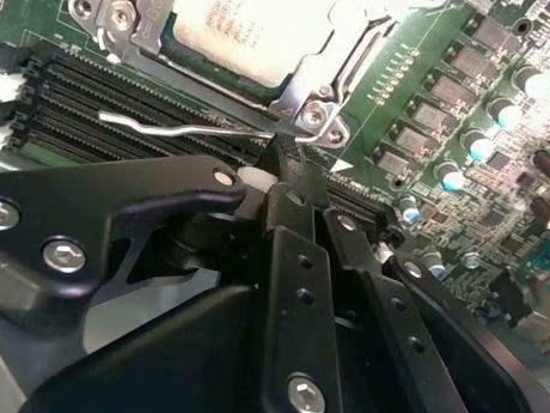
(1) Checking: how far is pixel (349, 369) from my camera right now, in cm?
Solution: approximately 8.2 centimetres
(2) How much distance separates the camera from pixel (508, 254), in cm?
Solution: approximately 20.3 centimetres
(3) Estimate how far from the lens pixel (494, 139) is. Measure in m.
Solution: approximately 0.173 metres
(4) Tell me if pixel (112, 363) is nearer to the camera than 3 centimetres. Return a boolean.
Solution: false
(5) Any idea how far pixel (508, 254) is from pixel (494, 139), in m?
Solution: approximately 0.057 metres
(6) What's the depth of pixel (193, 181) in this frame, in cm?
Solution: approximately 10.2 centimetres
